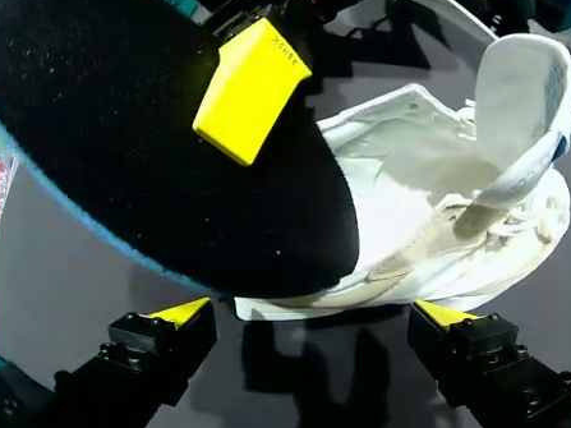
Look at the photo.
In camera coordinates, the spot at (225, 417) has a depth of 15.2 cm.
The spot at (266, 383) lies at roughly 16.1 cm from the camera.
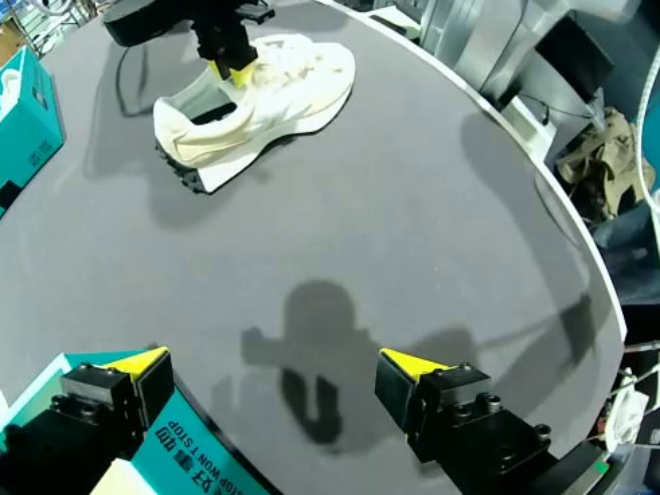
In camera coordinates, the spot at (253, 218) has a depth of 30.7 cm.
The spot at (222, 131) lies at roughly 24.8 cm from the camera.
